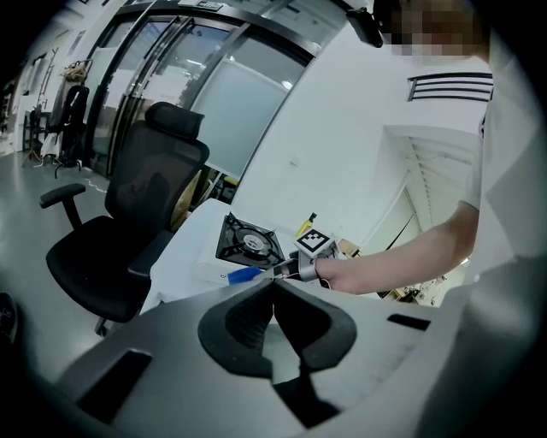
Question: What's the additional depth of the spot at pixel (348, 109) compared with the spot at pixel (155, 178) (m)? A rough figure will do.
Answer: Something like 0.5 metres.

Question: Out of the spot at pixel (168, 192) and the spot at pixel (389, 176), which is closer in?
Answer: The spot at pixel (168, 192), I think.

Question: Does the camera see the spot at pixel (310, 176) from a shorter distance than the spot at pixel (367, 189)?
Answer: Yes

Question: Find out if the spot at pixel (348, 157) is farther than 3 metres from the camera
Answer: No

Question: The spot at pixel (155, 178) to the spot at pixel (348, 109), how far (m)? A rough figure will do.
Answer: Roughly 1.8 metres in a straight line.

